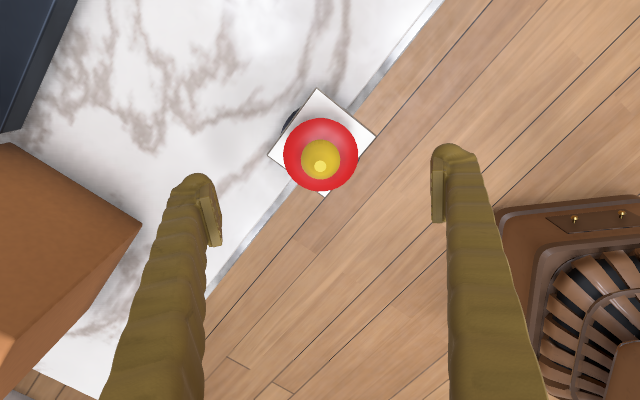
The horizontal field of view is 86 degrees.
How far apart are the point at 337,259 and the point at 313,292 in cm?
19.1

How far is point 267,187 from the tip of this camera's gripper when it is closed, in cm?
9.4

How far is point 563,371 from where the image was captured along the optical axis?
1033 millimetres

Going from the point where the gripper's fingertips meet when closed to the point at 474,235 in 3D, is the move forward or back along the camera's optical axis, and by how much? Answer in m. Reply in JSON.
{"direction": "back", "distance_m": 0.111}

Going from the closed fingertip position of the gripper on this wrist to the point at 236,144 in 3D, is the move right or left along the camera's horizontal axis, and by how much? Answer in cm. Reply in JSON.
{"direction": "left", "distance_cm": 7.4}

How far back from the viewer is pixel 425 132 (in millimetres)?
1199

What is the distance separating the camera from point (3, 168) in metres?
0.272

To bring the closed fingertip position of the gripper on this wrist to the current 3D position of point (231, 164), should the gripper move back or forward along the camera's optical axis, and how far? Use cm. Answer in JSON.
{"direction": "forward", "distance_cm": 7.2}

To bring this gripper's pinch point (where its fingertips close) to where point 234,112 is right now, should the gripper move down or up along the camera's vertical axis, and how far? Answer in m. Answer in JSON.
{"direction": "up", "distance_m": 0.064}

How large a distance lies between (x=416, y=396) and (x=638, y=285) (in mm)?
1139

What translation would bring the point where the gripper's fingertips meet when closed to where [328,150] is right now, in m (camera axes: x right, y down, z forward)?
(0.004, -0.025, 0.002)

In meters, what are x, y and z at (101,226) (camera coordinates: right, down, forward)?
(-0.185, 0.022, 0.291)

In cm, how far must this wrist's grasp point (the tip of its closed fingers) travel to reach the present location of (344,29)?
12.7

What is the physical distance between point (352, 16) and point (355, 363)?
1628 mm

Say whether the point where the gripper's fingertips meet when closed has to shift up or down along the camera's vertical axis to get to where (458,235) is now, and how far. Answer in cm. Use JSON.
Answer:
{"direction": "down", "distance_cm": 2.2}

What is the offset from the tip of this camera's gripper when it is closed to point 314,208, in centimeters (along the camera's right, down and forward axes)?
(-2.3, 4.2, 107.9)

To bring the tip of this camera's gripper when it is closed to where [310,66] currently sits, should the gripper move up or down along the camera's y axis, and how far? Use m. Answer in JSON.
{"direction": "up", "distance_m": 0.097}

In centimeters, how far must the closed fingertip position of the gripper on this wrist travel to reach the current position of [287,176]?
8.2

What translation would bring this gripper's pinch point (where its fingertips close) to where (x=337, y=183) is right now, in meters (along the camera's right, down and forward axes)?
(0.011, -0.003, 0.026)

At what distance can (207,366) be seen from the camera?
63.97 inches
